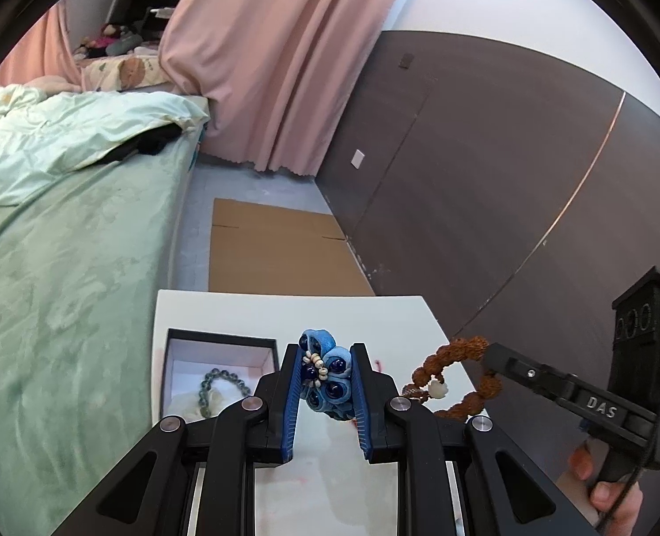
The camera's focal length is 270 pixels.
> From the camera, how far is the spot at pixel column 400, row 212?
roughly 1.078 m
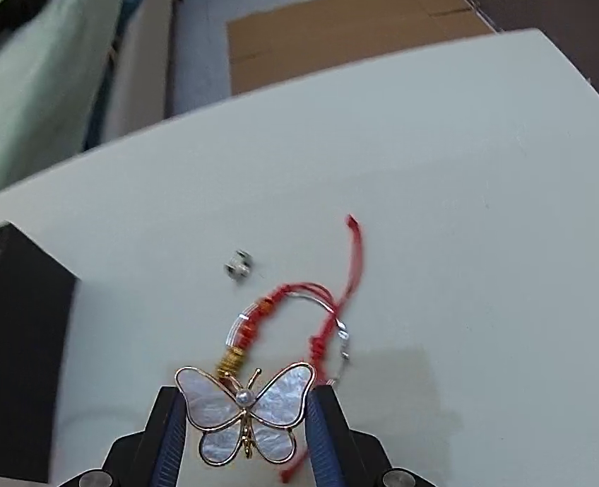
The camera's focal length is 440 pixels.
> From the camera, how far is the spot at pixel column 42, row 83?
roughly 0.433 m
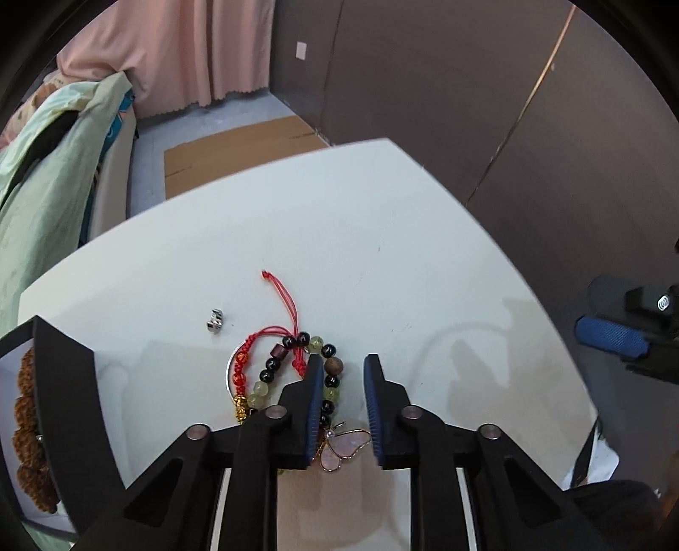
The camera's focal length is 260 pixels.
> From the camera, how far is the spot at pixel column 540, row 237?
roughly 0.426 m
